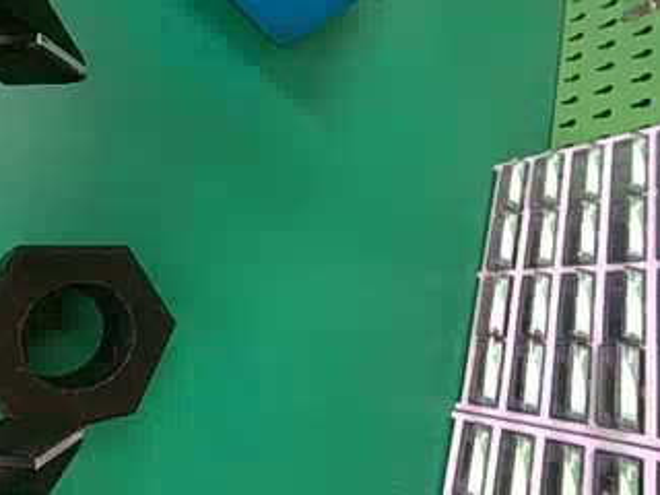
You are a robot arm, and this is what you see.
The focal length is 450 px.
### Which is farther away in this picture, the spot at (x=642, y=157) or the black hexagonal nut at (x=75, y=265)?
spot at (x=642, y=157)

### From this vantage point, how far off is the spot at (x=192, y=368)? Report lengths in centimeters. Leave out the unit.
29.4

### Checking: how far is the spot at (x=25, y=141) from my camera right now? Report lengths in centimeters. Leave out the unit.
23.6

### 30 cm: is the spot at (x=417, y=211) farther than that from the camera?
yes

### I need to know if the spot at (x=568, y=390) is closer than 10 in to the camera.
no

